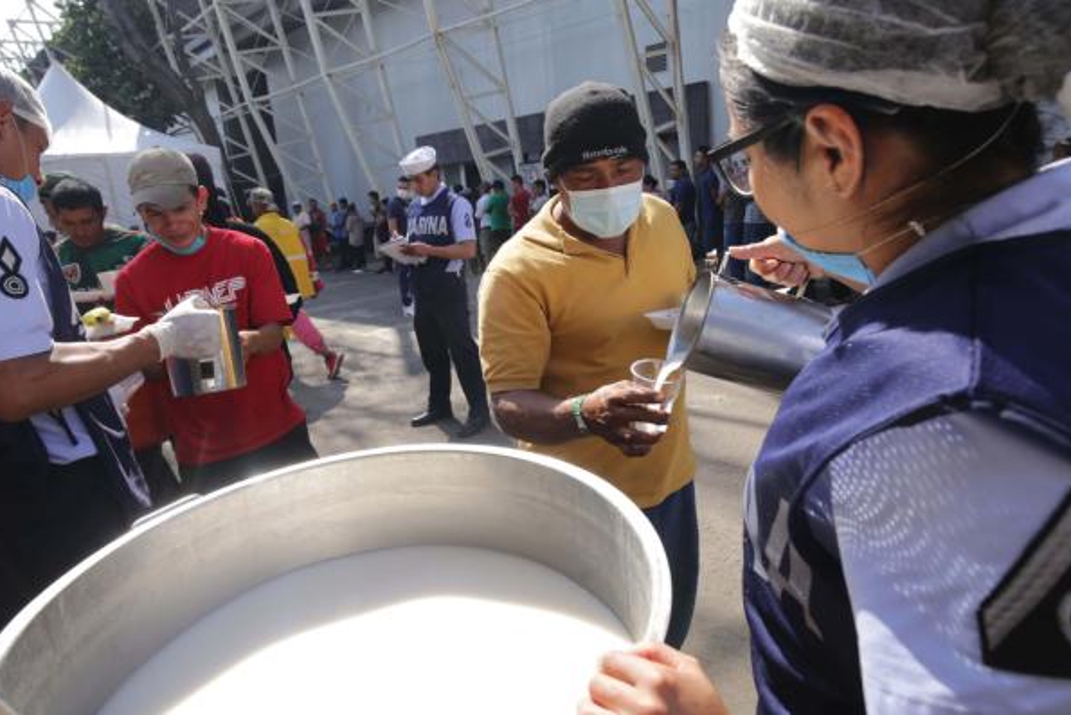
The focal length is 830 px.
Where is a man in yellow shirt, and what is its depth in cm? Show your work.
Position in the image: (598, 321)
Endpoints: (566, 94), (668, 640)
Size in pixels = sqrt((668 - 566)^2 + (640 - 94)^2) = 555 px
True size: about 100.6 cm
Depth = focal length * true size / size in pixels = 830 * 100.6 / 555 = 150.4 cm
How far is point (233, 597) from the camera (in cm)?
107.7
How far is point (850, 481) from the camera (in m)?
0.625
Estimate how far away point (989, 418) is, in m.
0.577
